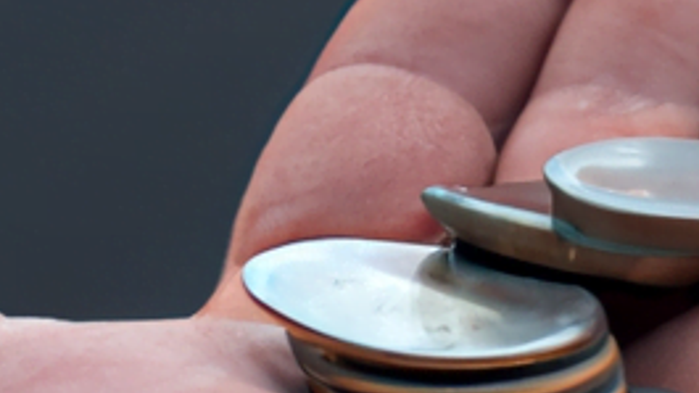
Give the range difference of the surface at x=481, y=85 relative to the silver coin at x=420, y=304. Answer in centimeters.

4.1

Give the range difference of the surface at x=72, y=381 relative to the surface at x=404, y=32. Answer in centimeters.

-5.1

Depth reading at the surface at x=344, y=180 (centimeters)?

18.6

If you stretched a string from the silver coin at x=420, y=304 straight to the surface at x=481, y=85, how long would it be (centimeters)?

4.4

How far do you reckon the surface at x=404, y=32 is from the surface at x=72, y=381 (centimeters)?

6.0

